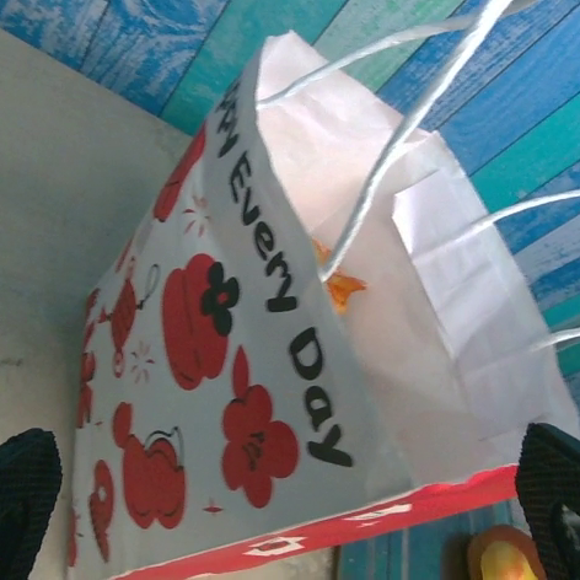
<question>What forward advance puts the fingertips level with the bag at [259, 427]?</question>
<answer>around 5.5 cm</answer>
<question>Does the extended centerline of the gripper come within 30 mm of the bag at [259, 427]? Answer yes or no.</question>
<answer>no</answer>
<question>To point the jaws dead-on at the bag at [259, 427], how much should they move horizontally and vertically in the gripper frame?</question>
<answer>left: 0.9 cm and down: 4.5 cm</answer>
